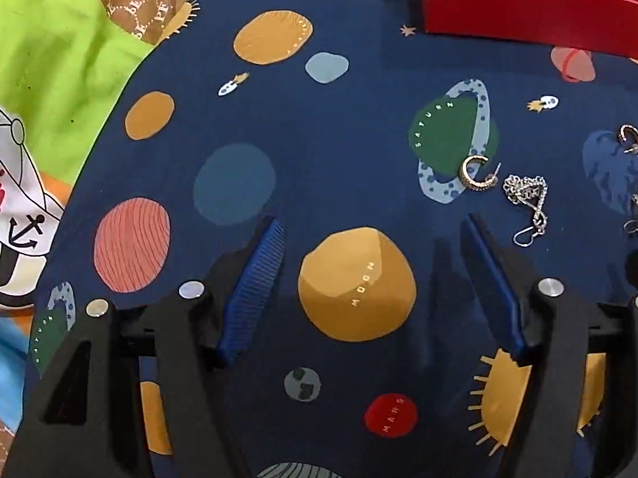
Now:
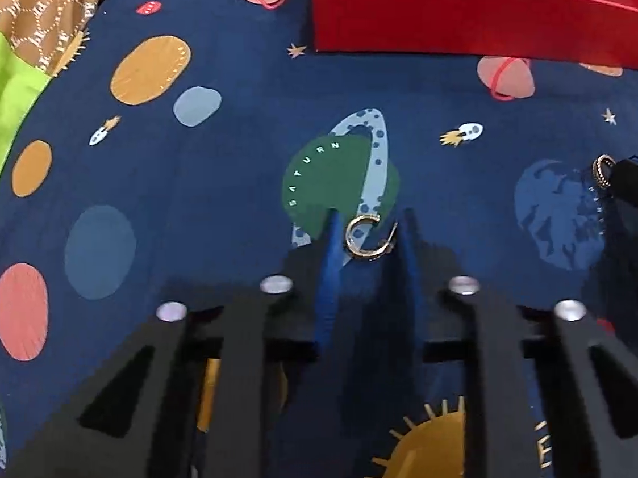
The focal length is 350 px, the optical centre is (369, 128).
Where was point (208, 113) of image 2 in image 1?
[339, 74]
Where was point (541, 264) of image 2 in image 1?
[603, 206]
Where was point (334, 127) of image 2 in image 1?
[448, 91]
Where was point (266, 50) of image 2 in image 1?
[381, 28]
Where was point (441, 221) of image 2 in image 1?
[530, 165]
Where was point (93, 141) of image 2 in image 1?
[222, 92]
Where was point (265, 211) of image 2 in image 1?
[395, 150]
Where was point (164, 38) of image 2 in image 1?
[282, 12]
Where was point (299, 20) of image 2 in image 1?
[404, 6]
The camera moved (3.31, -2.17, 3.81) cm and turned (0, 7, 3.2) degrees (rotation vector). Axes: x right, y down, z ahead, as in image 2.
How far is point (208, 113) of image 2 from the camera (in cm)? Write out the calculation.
In image 1: (339, 74)
Lens distortion: too large to triangulate
Estimated depth ≈ 15.3 cm
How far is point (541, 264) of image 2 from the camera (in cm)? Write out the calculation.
In image 1: (603, 206)
Lens distortion: too large to triangulate
Estimated depth ≈ 12.2 cm
